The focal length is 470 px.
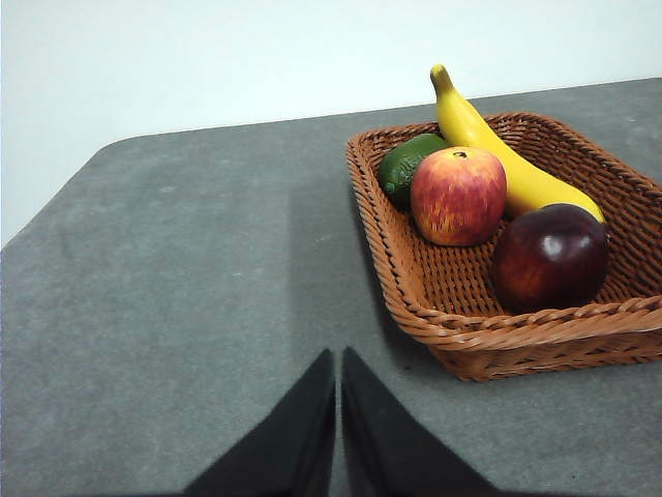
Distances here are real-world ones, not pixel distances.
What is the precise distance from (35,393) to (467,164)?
0.311 m

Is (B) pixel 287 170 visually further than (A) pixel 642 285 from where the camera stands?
Yes

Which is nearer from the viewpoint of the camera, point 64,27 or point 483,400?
point 483,400

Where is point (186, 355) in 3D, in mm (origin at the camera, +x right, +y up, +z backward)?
(-97, -68, -299)

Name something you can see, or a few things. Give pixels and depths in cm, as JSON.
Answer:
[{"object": "plum", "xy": [548, 258], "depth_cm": 25.8}, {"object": "basket", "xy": [486, 347], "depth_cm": 21.1}]

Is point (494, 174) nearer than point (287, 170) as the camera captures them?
Yes

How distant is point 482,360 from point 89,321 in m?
0.269

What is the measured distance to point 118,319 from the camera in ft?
1.101

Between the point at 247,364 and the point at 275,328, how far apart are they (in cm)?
3.4

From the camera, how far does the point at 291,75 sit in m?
0.675

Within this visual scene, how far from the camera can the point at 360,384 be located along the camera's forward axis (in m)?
0.099

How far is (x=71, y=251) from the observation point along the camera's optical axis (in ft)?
1.391

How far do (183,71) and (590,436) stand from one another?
2.100ft

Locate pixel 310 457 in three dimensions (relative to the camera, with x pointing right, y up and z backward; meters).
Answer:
(-0.005, -0.037, -0.083)

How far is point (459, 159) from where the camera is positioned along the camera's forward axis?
13.05 inches

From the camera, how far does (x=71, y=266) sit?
401 mm

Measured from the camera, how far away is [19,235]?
459 mm

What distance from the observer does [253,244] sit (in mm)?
408
